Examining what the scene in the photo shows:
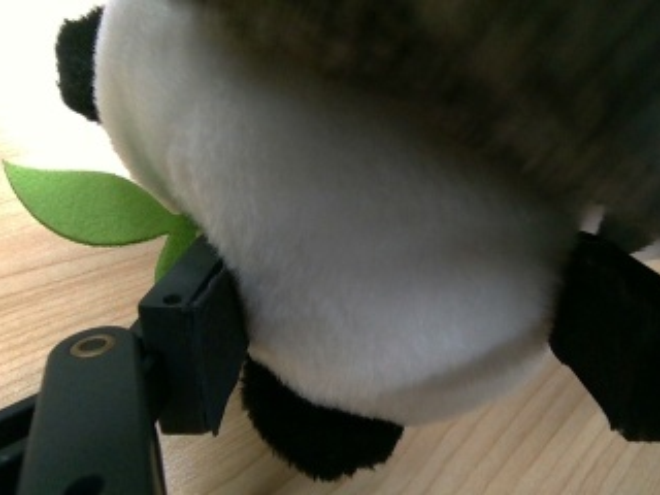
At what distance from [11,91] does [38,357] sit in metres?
0.121

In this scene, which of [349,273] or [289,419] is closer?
[349,273]

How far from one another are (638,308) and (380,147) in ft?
0.160

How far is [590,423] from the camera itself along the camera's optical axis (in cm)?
15.2

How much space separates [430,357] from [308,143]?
0.048 meters

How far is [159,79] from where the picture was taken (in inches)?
3.61

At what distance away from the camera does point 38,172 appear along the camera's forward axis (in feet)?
0.541

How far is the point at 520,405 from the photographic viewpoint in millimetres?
151

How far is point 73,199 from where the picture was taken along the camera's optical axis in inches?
6.34

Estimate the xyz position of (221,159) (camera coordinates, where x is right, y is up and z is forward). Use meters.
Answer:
(-0.021, 0.017, 0.089)

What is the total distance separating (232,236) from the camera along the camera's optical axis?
0.079m

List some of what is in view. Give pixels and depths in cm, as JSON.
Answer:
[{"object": "green felt leaf", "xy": [83, 205], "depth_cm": 16.0}]

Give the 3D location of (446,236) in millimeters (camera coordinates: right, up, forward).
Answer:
(22, 2, 85)

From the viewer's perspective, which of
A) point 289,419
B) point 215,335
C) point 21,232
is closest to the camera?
point 215,335

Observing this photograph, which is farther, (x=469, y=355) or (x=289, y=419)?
(x=289, y=419)

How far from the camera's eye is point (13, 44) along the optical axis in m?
0.204

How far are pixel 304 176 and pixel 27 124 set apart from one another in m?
0.149

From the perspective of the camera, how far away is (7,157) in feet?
0.543
